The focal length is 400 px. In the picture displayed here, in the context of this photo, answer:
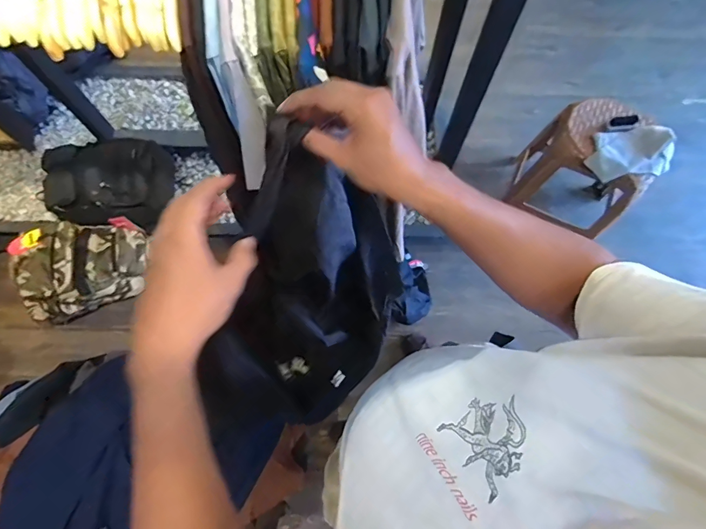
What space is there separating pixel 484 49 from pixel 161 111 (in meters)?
1.334

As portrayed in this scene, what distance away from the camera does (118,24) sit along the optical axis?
57.6 centimetres

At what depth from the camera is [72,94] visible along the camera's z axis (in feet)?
4.457

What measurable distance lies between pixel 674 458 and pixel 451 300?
1.379m

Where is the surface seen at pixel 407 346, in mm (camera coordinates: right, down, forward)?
(199, 297, 1460)

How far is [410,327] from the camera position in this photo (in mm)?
1497

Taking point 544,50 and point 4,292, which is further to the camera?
point 544,50

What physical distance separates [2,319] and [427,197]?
71.31 inches

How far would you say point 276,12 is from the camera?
1.884ft

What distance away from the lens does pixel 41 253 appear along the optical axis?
1.354 m

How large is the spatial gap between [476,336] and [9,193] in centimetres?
190.3

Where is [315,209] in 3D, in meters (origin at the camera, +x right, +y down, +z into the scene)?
(-0.043, -0.063, 0.466)

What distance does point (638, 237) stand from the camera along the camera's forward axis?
1.552 m

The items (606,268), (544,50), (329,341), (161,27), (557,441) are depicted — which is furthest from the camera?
(544,50)

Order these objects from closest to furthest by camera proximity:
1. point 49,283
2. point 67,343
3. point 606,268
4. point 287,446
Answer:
point 606,268 < point 287,446 < point 49,283 < point 67,343

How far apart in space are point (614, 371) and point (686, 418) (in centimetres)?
5.0

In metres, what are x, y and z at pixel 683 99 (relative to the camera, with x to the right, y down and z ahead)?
(1.579, -0.790, 1.927)

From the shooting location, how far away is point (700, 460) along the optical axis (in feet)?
0.668

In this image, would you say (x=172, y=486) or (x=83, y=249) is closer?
(x=172, y=486)

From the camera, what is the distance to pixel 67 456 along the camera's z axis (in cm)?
75.4

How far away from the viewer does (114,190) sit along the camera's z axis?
134.5 cm

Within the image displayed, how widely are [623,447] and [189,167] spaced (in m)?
1.704
